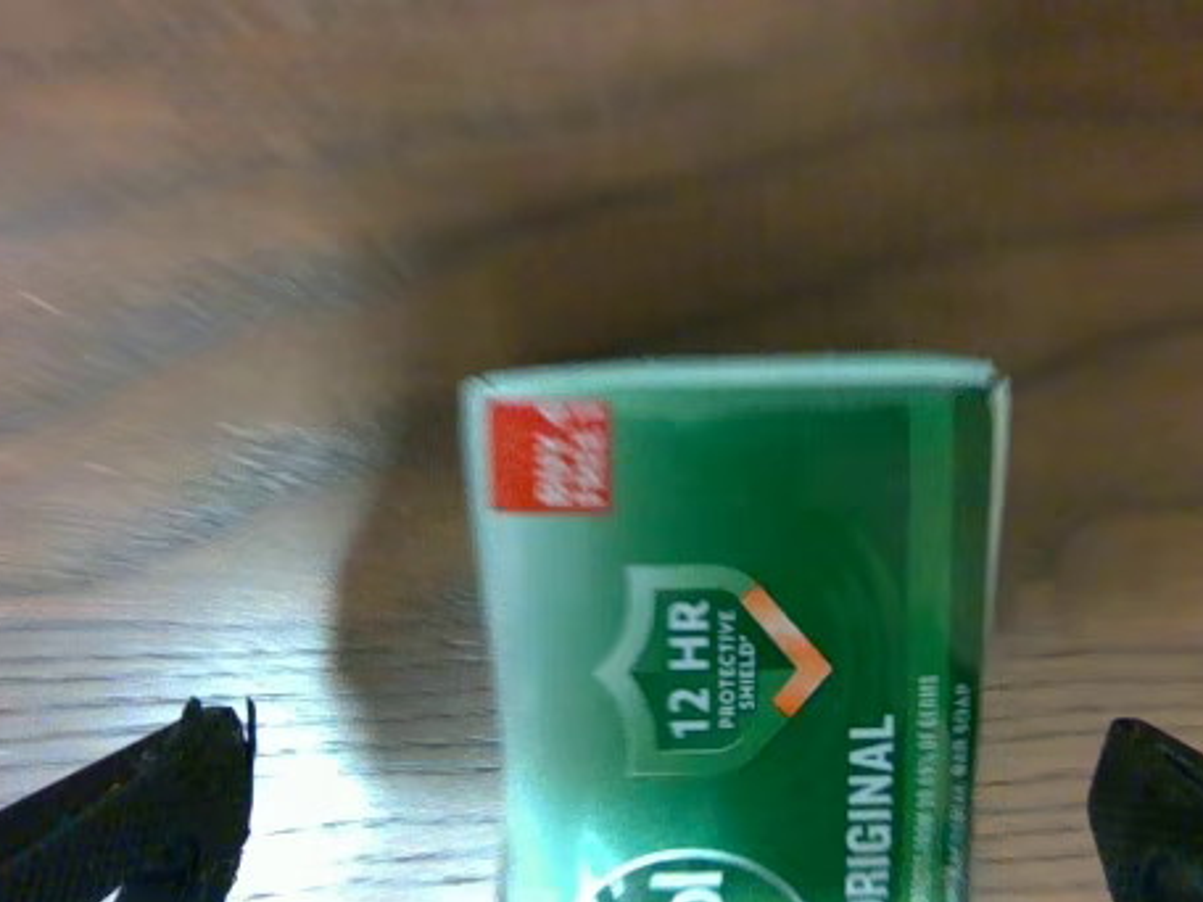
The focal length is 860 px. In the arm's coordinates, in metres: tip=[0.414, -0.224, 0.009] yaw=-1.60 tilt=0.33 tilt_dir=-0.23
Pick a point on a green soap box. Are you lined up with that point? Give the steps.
Green soap box: at (737, 510)
Going straight down, the gripper lands at: (665, 785)
Offset right in the image ≈ 0.006 m
Offset up in the image ≈ 0.032 m
Image right, in the arm's axes = (cos(yaw), sin(yaw)) = (cos(-1.60), sin(-1.60)) = (-0.029, -1.000)
Image up, in the arm's axes = (-sin(yaw), cos(yaw)) = (1.000, -0.029)
Move = offset right × image right + offset up × image up = 0.006 × (-0.029, -1.000) + 0.032 × (1.000, -0.029) = (0.032, -0.007) m
Goal = tip + move = (0.414, -0.224) + (0.032, -0.007) = (0.446, -0.231) m
Length of the move = √(0.032² + (-0.007)²) = 0.033 m
Lined up (within 0.02 m)? 0.033 ≥ 0.02, so no
